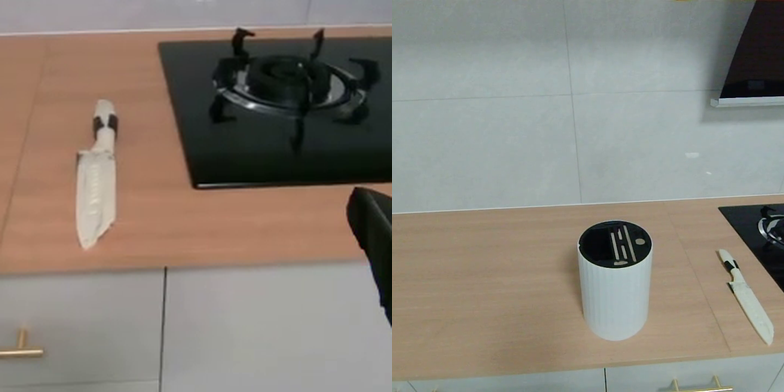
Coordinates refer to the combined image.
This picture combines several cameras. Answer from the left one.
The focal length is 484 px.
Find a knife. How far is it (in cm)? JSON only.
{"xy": [92, 193], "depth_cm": 48.2}
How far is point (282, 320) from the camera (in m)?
0.533
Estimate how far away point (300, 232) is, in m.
0.457
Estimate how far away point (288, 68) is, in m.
0.689
